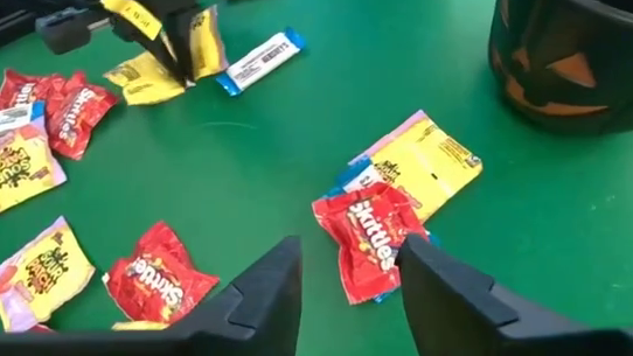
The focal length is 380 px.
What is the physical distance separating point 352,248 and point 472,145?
0.457ft

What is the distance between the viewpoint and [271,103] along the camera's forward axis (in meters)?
0.372

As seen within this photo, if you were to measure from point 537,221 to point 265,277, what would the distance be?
27.6 cm

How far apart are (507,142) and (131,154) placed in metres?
0.347

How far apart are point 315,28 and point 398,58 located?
0.097m

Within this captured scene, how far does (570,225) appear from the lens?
0.922 ft

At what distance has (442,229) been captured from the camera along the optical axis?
0.296 metres

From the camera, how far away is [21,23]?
18.28 inches

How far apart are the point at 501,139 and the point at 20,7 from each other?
0.550m

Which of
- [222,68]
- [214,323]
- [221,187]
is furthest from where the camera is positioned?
[222,68]

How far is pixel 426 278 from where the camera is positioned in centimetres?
8.2

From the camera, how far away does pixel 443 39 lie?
0.371 metres

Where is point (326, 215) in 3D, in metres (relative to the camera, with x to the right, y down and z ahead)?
(0.008, 0.029, 0.289)

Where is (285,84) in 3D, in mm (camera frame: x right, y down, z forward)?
(-31, -92, 378)

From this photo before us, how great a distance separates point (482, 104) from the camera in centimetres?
33.4

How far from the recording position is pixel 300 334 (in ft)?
0.918

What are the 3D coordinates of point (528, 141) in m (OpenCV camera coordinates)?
(0.177, -0.030, 0.314)

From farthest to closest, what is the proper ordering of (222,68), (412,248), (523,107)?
(222,68), (523,107), (412,248)

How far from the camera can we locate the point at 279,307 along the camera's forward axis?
0.070 m

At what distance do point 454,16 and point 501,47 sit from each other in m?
0.114

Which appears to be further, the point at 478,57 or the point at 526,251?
the point at 478,57

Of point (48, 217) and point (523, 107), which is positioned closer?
point (523, 107)

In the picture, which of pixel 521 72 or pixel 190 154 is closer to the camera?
pixel 521 72
